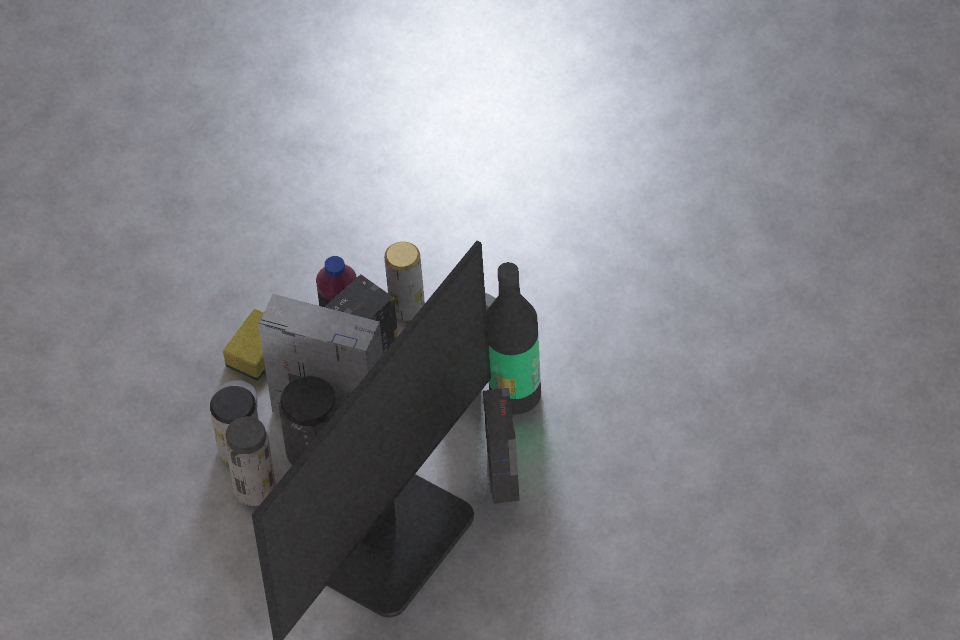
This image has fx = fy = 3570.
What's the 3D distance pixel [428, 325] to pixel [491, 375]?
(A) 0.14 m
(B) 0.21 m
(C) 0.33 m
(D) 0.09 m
C
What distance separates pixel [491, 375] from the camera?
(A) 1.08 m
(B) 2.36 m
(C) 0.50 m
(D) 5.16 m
D
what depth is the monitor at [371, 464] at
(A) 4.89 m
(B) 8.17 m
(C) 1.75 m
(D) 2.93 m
A
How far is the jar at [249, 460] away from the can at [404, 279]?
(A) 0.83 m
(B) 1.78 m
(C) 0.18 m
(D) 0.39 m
D
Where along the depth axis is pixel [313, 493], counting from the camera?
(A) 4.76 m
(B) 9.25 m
A
